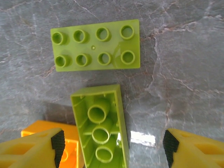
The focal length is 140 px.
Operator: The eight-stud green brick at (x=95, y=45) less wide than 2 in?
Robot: yes
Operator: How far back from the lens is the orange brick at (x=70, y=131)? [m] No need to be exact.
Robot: Estimated at 0.11 m.
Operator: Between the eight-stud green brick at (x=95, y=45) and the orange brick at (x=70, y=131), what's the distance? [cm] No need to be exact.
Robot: approx 7 cm
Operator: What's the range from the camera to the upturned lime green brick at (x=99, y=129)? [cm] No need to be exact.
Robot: Looks like 10 cm.
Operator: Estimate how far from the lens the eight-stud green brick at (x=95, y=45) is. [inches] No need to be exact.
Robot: Roughly 4 in from the viewpoint.
